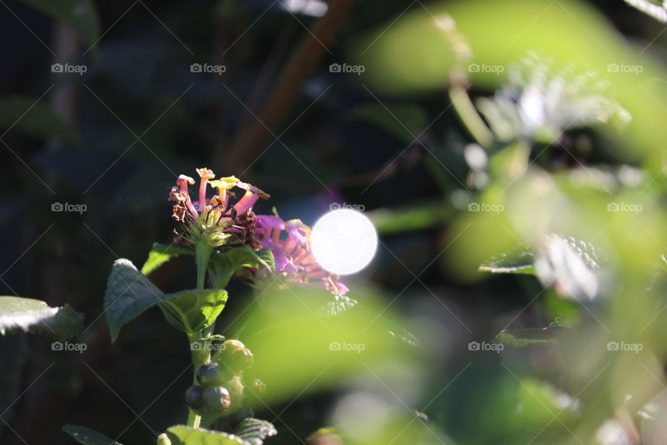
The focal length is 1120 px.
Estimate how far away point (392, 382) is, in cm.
45.1
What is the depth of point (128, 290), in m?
0.265
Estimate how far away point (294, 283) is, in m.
0.312
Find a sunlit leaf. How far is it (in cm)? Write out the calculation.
Pixel: (528, 336)
Opposite edges: (493, 339), (566, 328)
Size in the image = √((566 - 493)² + (339 - 328)²) = 74 px
Real size ≈ 2.0 cm
Distance = focal length × real size / size in the image = 1120 × 2.0 / 74 = 30.3 cm
